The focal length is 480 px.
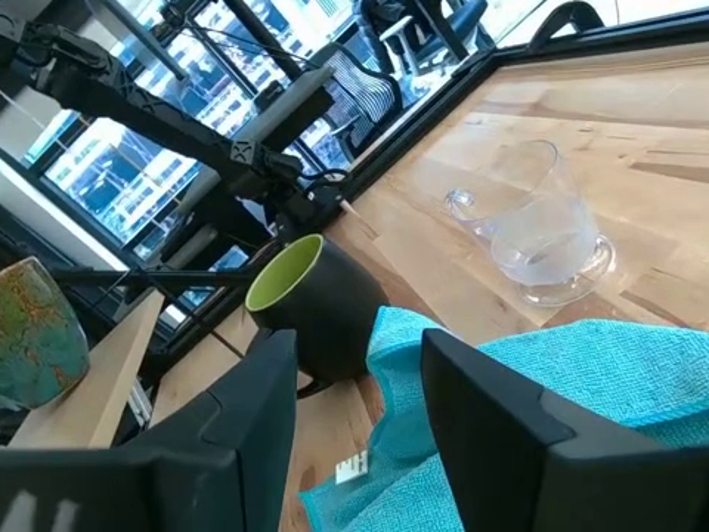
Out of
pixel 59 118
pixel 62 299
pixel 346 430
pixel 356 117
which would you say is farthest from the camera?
pixel 59 118

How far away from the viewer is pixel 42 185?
3289 mm

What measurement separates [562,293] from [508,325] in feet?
0.131

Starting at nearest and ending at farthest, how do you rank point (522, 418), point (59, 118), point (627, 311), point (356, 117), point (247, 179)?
1. point (522, 418)
2. point (627, 311)
3. point (247, 179)
4. point (356, 117)
5. point (59, 118)

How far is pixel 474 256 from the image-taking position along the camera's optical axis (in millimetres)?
424

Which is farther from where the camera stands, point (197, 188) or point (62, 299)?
point (197, 188)

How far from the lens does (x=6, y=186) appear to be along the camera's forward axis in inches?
127.69

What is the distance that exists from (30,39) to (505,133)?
545 mm

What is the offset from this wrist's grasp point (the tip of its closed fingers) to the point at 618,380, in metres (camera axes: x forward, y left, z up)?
(0.116, -0.117, -0.033)

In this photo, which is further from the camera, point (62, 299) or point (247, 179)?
point (247, 179)

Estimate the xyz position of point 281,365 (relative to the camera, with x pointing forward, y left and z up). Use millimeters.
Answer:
(83, 13, -17)

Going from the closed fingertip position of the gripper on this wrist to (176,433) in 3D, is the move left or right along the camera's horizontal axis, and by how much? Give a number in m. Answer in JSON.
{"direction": "left", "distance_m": 0.025}

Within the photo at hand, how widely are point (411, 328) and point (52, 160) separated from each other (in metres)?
3.777

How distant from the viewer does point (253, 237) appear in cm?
112.7

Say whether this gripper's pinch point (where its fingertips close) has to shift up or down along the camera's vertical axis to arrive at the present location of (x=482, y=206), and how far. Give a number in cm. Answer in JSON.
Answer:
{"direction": "up", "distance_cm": 7.8}

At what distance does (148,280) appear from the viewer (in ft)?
2.419

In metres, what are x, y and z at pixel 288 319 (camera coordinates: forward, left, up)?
(0.360, 0.050, -0.041)

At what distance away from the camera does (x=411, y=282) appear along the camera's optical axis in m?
0.463

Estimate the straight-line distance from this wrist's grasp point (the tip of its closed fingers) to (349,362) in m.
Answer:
0.284

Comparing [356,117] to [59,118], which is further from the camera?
[59,118]

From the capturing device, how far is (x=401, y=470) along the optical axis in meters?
0.291

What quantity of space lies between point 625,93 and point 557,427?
482 millimetres

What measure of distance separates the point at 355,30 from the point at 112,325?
324.5 centimetres

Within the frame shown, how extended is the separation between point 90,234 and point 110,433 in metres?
3.658

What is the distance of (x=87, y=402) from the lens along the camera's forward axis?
0.351 m

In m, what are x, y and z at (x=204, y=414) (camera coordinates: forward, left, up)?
(0.064, 0.021, -0.020)

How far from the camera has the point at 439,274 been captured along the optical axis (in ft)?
1.449
